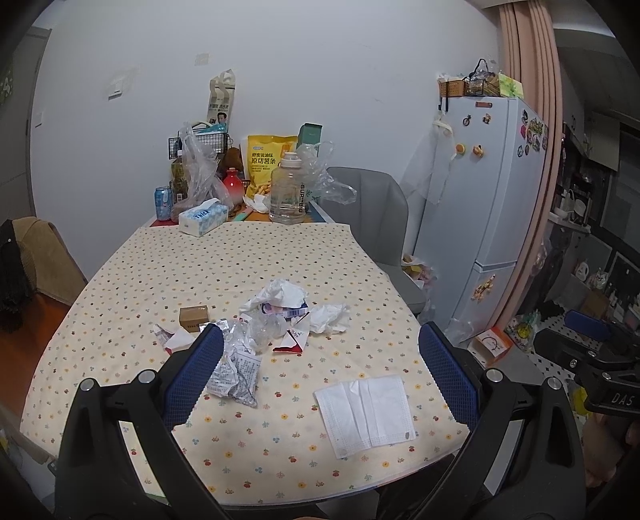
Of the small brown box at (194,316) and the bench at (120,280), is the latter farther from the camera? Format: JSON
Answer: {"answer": true}
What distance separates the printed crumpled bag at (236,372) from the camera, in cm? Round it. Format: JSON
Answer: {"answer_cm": 23}
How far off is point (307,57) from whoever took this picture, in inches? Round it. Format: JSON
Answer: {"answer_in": 36}
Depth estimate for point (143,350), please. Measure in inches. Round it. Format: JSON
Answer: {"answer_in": 11}
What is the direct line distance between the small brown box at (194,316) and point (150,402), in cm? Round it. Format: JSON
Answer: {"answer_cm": 31}
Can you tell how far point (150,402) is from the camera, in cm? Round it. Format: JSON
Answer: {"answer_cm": 5}
